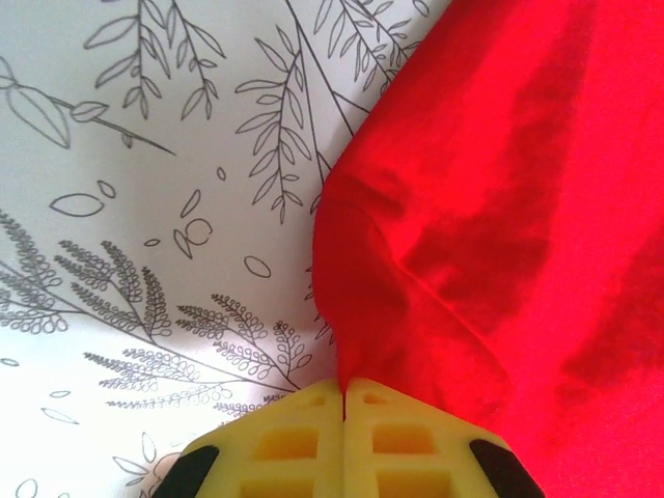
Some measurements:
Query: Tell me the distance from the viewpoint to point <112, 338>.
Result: 9.1 cm
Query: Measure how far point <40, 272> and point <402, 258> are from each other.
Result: 8.5 cm
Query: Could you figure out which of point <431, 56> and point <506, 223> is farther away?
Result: point <506, 223>
